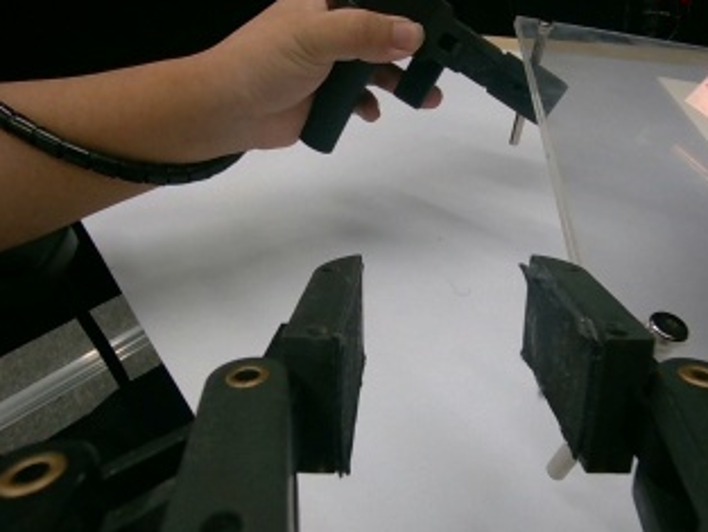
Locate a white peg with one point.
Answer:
[557, 460]

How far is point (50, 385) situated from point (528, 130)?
1.432 metres

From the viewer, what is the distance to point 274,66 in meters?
0.250

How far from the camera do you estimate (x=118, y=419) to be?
383mm

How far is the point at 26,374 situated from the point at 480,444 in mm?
1588

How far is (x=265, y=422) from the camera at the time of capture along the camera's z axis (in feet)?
0.202

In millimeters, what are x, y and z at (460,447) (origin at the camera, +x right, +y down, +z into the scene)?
(43, 74, 196)

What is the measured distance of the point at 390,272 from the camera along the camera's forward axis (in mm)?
298

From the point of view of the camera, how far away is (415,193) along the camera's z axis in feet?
1.202

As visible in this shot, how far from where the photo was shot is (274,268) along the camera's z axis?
0.333 metres

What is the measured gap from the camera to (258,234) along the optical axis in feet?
1.226

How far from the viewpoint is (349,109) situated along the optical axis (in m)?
0.294

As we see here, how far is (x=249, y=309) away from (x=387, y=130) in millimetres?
251

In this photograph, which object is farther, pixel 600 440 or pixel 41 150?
pixel 41 150

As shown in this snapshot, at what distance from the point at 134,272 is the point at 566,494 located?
0.318 metres

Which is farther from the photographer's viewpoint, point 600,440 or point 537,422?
point 537,422

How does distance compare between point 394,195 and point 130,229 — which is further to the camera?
point 130,229

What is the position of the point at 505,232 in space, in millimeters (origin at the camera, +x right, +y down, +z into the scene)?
(96, -21, 302)
